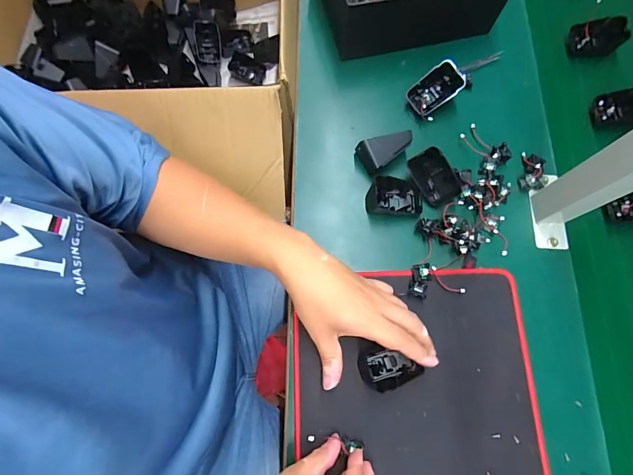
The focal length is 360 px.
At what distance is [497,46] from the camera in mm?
505

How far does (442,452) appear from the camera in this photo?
0.38 metres

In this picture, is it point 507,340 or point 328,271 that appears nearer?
point 328,271

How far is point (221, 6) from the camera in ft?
2.20

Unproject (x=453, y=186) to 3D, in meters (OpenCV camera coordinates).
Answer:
(0.177, -0.066, 0.461)

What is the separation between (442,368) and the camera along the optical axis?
1.349 ft

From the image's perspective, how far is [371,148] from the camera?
0.45 m

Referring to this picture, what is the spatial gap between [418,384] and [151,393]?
0.915 ft

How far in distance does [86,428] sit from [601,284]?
66.9 cm

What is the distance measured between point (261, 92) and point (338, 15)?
21.2cm

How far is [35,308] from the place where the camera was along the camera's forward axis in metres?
0.22

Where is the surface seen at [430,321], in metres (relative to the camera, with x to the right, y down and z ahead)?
(0.136, 0.100, 0.423)

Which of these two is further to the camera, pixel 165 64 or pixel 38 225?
pixel 165 64

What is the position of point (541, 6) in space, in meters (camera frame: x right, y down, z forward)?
(0.424, -0.435, 0.672)

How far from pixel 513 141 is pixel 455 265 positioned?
0.23 m

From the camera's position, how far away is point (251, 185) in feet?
1.57

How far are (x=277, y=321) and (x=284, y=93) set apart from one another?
368 millimetres

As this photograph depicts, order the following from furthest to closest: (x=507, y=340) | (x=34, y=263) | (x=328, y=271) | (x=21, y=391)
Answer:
1. (x=507, y=340)
2. (x=328, y=271)
3. (x=34, y=263)
4. (x=21, y=391)

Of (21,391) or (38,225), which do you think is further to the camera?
(38,225)

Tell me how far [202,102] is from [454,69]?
1.079ft

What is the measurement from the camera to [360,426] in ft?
1.27

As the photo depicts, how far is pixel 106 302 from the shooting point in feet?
0.90

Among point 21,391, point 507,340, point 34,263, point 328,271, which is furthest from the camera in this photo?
point 507,340
